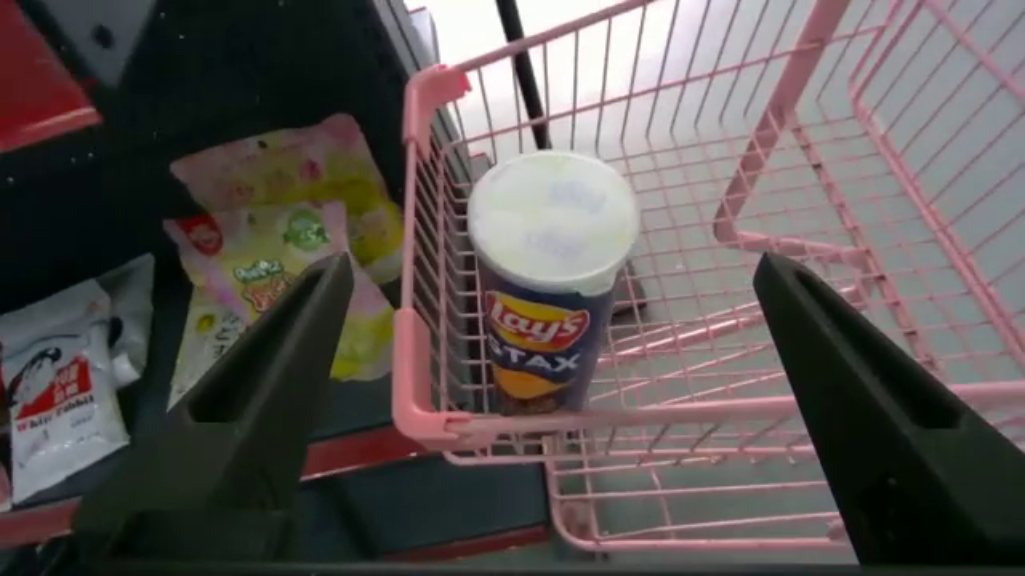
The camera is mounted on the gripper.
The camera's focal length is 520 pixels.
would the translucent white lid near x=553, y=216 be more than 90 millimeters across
no

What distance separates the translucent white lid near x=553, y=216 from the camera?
Depth: 20.4 centimeters.

